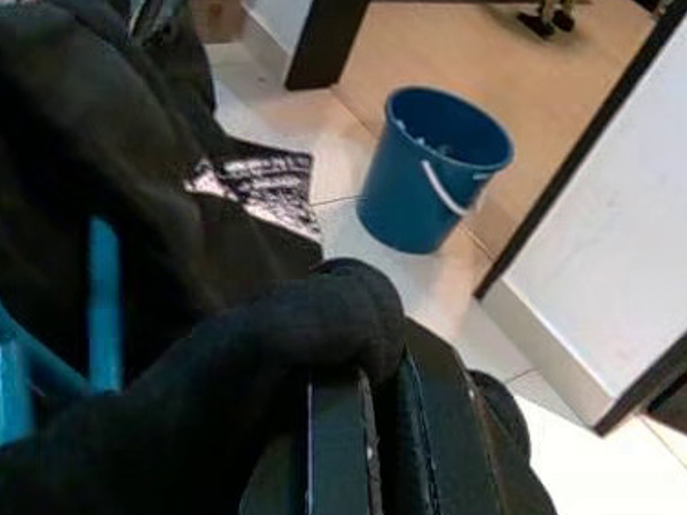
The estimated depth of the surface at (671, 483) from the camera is 120.6 centimeters.
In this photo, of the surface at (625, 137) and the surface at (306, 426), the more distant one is the surface at (625, 137).
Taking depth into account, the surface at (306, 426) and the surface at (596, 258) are 122.9 centimeters apart.
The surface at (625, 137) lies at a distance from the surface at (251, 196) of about 109.8 centimeters.
